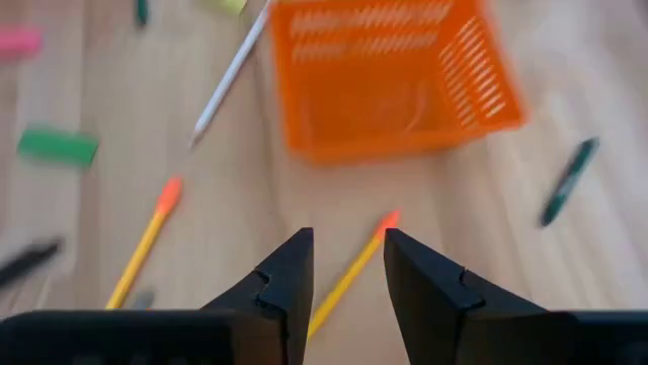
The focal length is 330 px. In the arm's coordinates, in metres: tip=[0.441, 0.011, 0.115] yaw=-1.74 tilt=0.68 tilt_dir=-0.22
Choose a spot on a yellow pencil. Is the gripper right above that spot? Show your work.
Yellow pencil: pixel (354, 266)
Where the gripper would land: (330, 268)
Offset right in the image ≈ 0.017 m
Offset up in the image ≈ 0.001 m
Image right, in the arm's axes = (cos(yaw), sin(yaw)) = (cos(-1.74), sin(-1.74)) = (-0.168, -0.986)
Image up, in the arm's axes = (-sin(yaw), cos(yaw)) = (0.986, -0.168)
Move = offset right · image right + offset up · image up = 0.017 · (-0.168, -0.986) + 0.001 · (0.986, -0.168) = (-0.002, -0.017) m
Target = tip + move = (0.441, 0.011) + (-0.002, -0.017) = (0.439, -0.006) m
Length of the move = √((-0.002)² + (-0.017)²) = 0.017 m
Lined up (within 0.02 m)? 0.017 < 0.02, so yes
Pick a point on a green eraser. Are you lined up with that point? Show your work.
Green eraser: pixel (57, 144)
Where the gripper would land: (330, 268)
Offset right in the image ≈ -0.198 m
Offset up in the image ≈ 0.085 m
Image right, in the arm's axes = (cos(yaw), sin(yaw)) = (cos(-1.74), sin(-1.74)) = (-0.168, -0.986)
Image up, in the arm's axes = (-sin(yaw), cos(yaw)) = (0.986, -0.168)
Move = offset right · image right + offset up · image up = -0.198 · (-0.168, -0.986) + 0.085 · (0.986, -0.168) = (0.117, 0.181) m
Target = tip + move = (0.441, 0.011) + (0.117, 0.181) = (0.558, 0.192) m
Length of the move = √(0.117² + 0.181²) = 0.216 m
Lined up (within 0.02 m)? 0.216 ≥ 0.02, so no
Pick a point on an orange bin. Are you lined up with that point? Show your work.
Orange bin: pixel (390, 75)
Where the gripper would land: (330, 268)
Offset right in the image ≈ 0.051 m
Offset up in the image ≈ 0.155 m
Image right, in the arm's axes = (cos(yaw), sin(yaw)) = (cos(-1.74), sin(-1.74)) = (-0.168, -0.986)
Image up, in the arm's axes = (-sin(yaw), cos(yaw)) = (0.986, -0.168)
Move = offset right · image right + offset up · image up = 0.051 · (-0.168, -0.986) + 0.155 · (0.986, -0.168) = (0.144, -0.076) m
Target = tip + move = (0.441, 0.011) + (0.144, -0.076) = (0.585, -0.065) m
Length of the move = √(0.144² + (-0.076)²) = 0.163 m
Lined up (within 0.02 m)? 0.163 ≥ 0.02, so no
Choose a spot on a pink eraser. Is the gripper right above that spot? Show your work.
Pink eraser: pixel (20, 42)
Where the gripper would land: (330, 268)
Offset right in the image ≈ -0.243 m
Offset up in the image ≈ 0.169 m
Image right, in the arm's axes = (cos(yaw), sin(yaw)) = (cos(-1.74), sin(-1.74)) = (-0.168, -0.986)
Image up, in the arm's axes = (-sin(yaw), cos(yaw)) = (0.986, -0.168)
Move = offset right · image right + offset up · image up = -0.243 · (-0.168, -0.986) + 0.169 · (0.986, -0.168) = (0.207, 0.211) m
Target = tip + move = (0.441, 0.011) + (0.207, 0.211) = (0.648, 0.222) m
Length of the move = √(0.207² + 0.211²) = 0.296 m
Lined up (within 0.02 m)? 0.296 ≥ 0.02, so no
